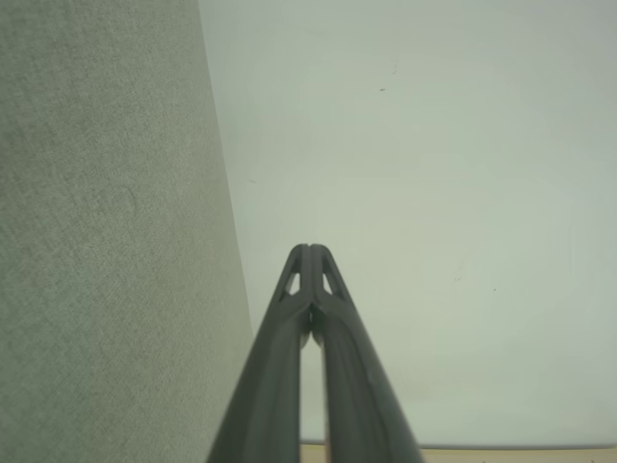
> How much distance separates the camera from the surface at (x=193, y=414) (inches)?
12.1
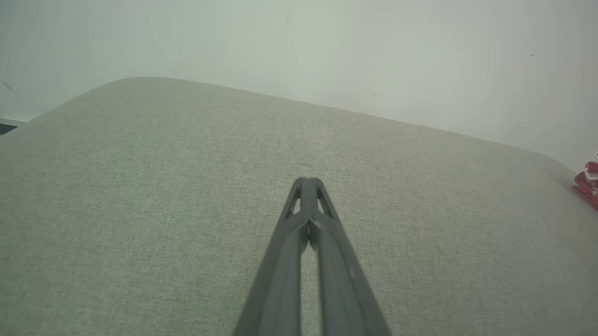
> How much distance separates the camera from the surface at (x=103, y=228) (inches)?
6.8
